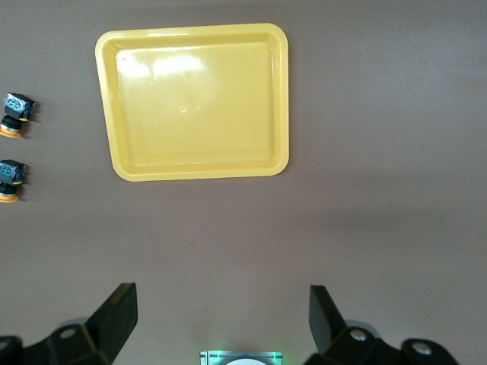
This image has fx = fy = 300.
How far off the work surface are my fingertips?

43 centimetres

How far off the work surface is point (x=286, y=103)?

2 centimetres

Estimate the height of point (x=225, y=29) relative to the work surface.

2 centimetres

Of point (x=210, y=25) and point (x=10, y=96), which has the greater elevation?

point (x=10, y=96)

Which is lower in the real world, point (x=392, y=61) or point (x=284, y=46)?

point (x=392, y=61)

